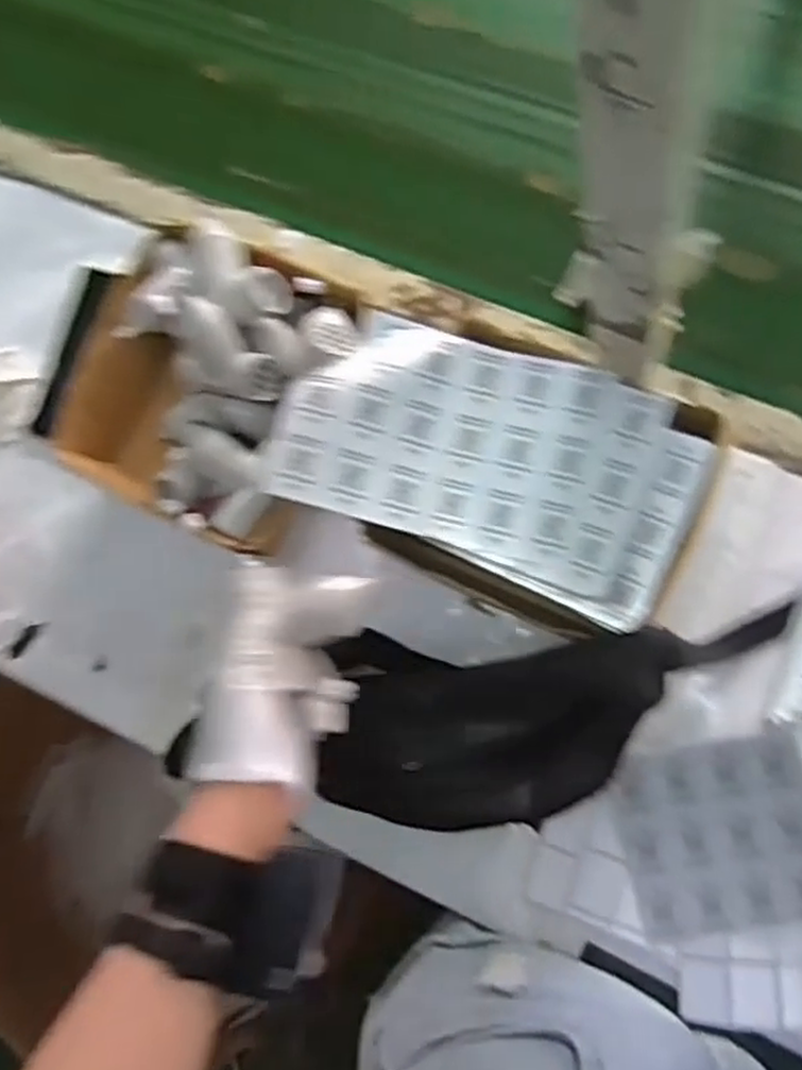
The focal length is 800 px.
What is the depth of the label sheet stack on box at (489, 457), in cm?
52.0
